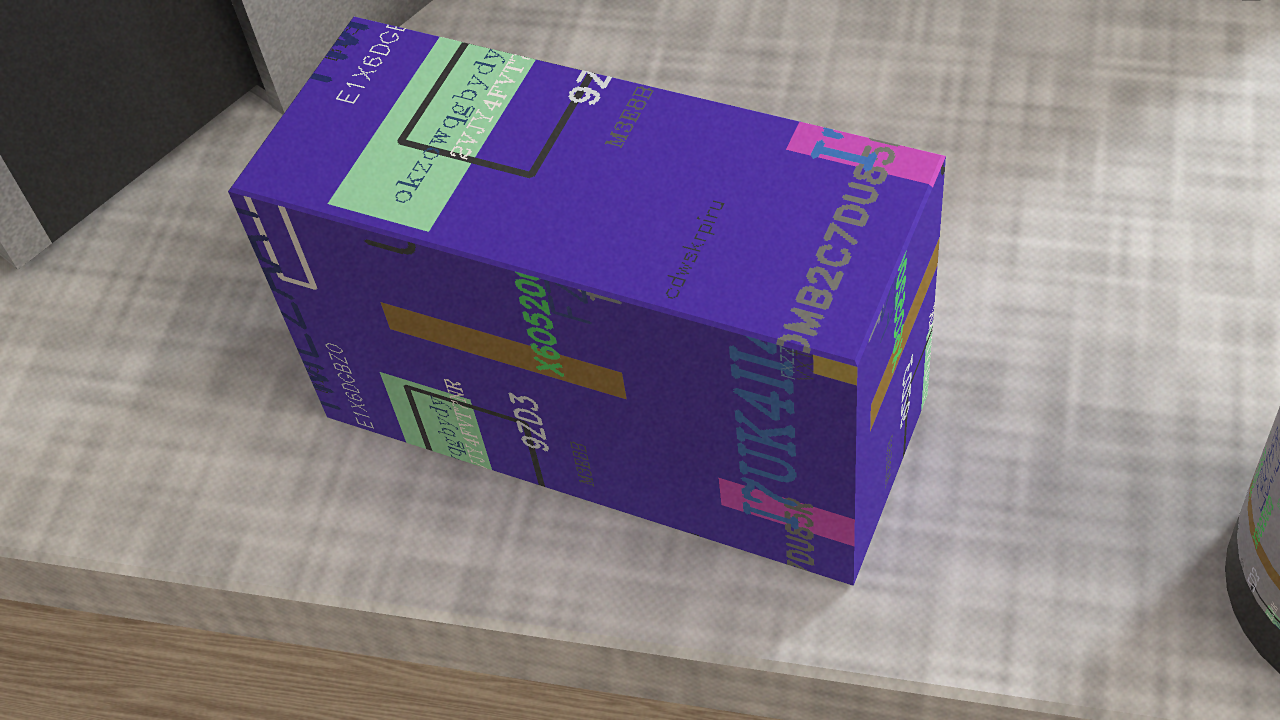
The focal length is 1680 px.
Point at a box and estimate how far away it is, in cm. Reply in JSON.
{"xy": [605, 286], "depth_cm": 33.9}
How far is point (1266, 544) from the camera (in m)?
0.35
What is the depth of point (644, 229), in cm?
34.7
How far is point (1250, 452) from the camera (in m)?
0.41
